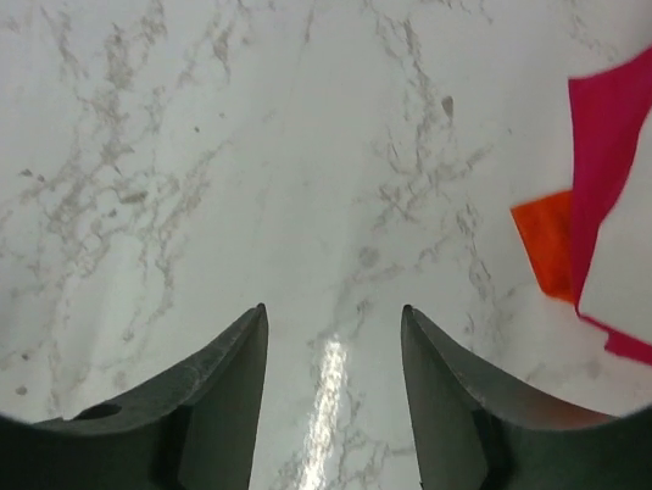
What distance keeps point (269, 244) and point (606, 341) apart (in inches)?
7.89

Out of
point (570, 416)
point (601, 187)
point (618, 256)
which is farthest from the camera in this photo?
point (601, 187)

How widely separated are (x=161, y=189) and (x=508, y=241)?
0.815 ft

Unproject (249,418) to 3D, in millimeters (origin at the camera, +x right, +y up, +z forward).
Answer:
(-19, -44, 120)

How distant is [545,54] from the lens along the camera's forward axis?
283 mm

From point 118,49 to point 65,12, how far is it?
9.2cm

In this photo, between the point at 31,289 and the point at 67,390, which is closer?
the point at 67,390

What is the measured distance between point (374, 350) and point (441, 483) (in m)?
0.18

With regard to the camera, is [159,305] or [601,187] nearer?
[601,187]

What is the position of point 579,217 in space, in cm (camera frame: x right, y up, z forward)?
(12.8, 1.4, 23.6)

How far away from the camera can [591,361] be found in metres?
0.23

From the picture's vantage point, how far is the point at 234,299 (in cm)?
31.6

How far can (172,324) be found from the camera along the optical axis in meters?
0.33

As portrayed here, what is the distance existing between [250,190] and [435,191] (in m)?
0.13

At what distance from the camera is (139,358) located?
331 mm

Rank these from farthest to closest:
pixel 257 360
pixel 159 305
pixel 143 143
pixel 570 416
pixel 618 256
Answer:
1. pixel 143 143
2. pixel 159 305
3. pixel 618 256
4. pixel 257 360
5. pixel 570 416

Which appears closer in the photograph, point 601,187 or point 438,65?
point 601,187

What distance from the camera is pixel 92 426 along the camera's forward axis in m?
0.06

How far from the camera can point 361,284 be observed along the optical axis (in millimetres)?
288

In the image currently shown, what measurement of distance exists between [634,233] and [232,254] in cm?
23.7

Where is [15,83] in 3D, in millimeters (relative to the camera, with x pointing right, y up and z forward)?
(-292, 152, 456)

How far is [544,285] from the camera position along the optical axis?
0.25 m

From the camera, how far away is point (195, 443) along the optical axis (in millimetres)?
77
